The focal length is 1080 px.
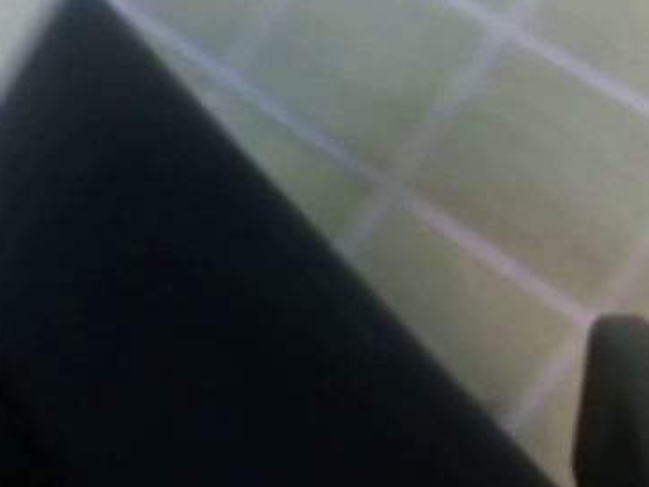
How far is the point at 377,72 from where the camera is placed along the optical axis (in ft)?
0.761

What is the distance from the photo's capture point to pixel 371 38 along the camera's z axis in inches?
9.21

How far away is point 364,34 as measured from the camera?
235 mm

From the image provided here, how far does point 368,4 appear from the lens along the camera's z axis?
236 mm

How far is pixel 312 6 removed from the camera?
0.241 metres
